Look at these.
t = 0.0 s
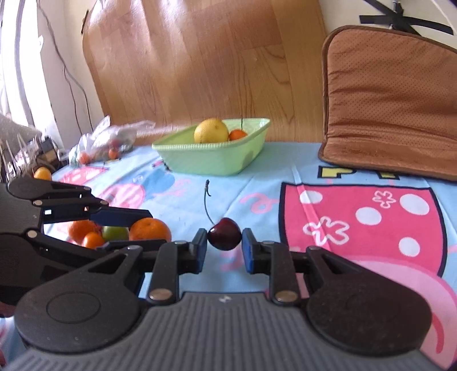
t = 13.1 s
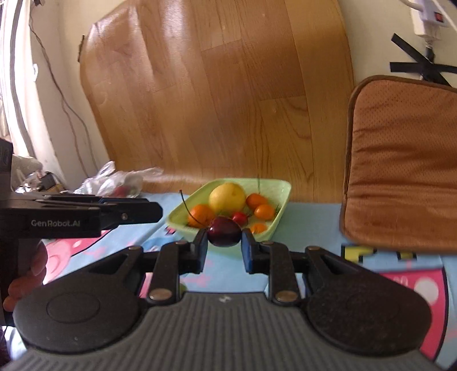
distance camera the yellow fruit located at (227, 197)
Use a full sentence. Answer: From the viewpoint of this photo, the yellow fruit located at (227, 197) is 36.0 centimetres away.
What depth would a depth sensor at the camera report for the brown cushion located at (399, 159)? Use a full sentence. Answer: The range from the camera to the brown cushion located at (399, 159) is 28.4 centimetres.
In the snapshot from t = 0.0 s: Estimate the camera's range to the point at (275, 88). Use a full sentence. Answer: Seen from the camera, the point at (275, 88) lies at a depth of 40.8 centimetres.
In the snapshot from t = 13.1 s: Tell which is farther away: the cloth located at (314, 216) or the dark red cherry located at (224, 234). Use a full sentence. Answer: Of the cloth located at (314, 216) and the dark red cherry located at (224, 234), the one with the larger depth is the cloth.
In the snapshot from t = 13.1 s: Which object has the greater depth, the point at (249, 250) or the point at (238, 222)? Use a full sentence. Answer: Of the point at (249, 250) and the point at (238, 222), the camera is farther from the point at (238, 222).
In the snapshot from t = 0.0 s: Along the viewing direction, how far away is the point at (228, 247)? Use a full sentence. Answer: The camera's distance to the point at (228, 247) comes out to 14.0 centimetres.
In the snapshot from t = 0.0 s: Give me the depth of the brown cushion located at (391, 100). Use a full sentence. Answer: The brown cushion located at (391, 100) has a depth from the camera of 28.3 centimetres.
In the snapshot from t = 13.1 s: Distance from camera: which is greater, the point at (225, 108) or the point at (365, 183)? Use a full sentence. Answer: Of the point at (225, 108) and the point at (365, 183), the one sitting further away is the point at (225, 108).
